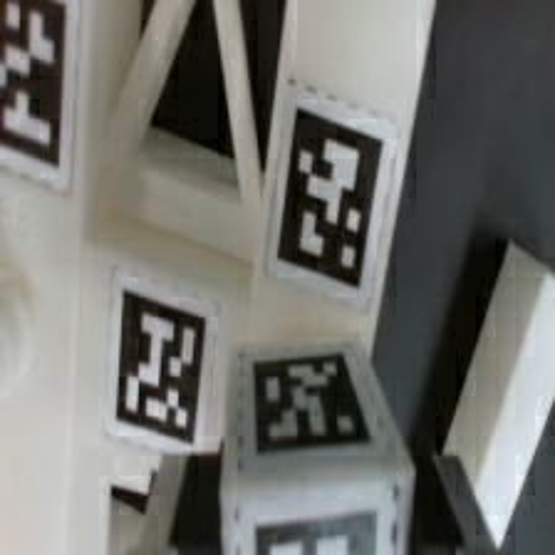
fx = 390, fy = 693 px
Question: Once the image is turned upside down by a half-turn rotation, is the block @ (x=506, y=395) on the right or left of the square black-and-white tag @ (x=162, y=343)?
A: right
B: left
Answer: B

Question: If you walked around to the far side and faced the camera, would the square black-and-white tag @ (x=162, y=343) be on your right or left relative to the block @ (x=506, y=395)?
A: right
B: left
Answer: A

